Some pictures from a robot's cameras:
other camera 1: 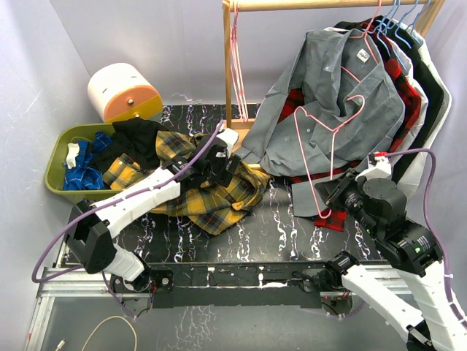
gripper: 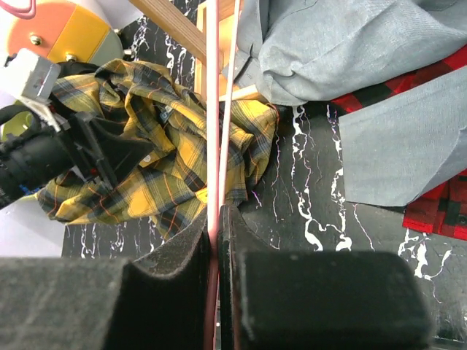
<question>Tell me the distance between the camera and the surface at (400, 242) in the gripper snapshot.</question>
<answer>about 13.7 inches</answer>
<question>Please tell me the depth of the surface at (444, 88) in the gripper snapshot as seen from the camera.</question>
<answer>about 11.6 inches</answer>
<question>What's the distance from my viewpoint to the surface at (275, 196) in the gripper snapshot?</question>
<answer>about 17.9 inches</answer>
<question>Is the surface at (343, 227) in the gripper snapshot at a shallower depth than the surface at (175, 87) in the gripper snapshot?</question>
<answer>yes</answer>
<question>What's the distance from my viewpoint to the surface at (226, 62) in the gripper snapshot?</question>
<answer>about 22.0 inches</answer>
